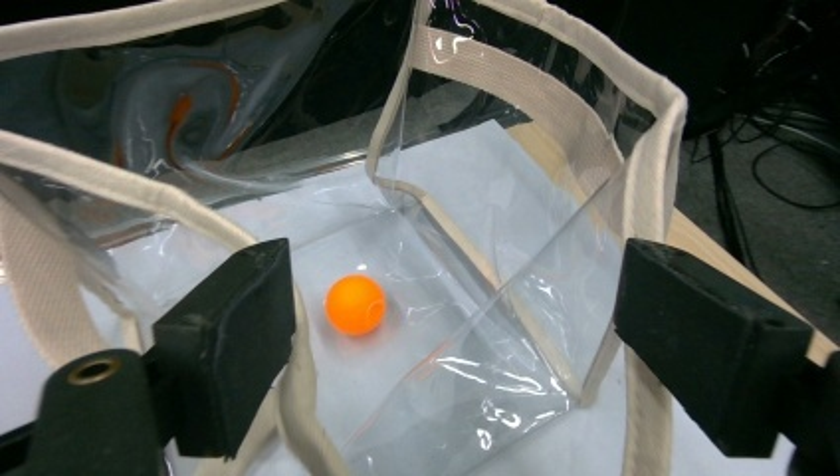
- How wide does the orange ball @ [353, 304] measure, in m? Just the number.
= 0.039
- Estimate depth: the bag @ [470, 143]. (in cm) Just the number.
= 42.4
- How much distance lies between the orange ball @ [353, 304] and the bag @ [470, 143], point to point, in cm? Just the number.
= 22.0
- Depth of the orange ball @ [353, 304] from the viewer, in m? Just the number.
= 0.277
